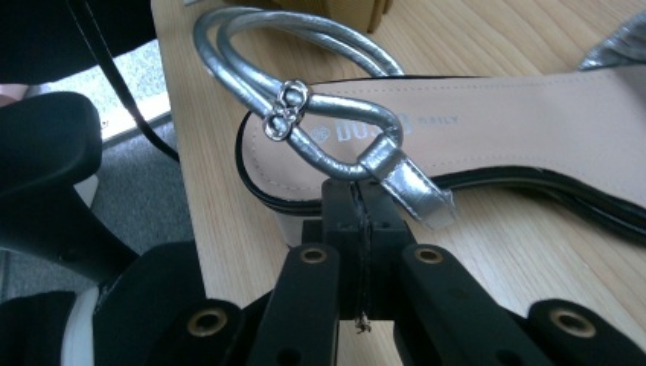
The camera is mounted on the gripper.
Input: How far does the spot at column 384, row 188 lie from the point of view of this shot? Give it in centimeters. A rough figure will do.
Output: 9 centimeters from the camera.
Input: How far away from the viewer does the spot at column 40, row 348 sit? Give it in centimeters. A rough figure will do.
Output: It's about 23 centimeters away.
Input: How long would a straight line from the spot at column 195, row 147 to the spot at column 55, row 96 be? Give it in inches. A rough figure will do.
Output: It comes to 7 inches.
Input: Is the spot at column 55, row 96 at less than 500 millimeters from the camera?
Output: Yes
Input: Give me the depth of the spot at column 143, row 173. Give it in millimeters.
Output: Roughly 980 millimeters from the viewpoint.
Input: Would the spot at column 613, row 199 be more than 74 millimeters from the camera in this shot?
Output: Yes
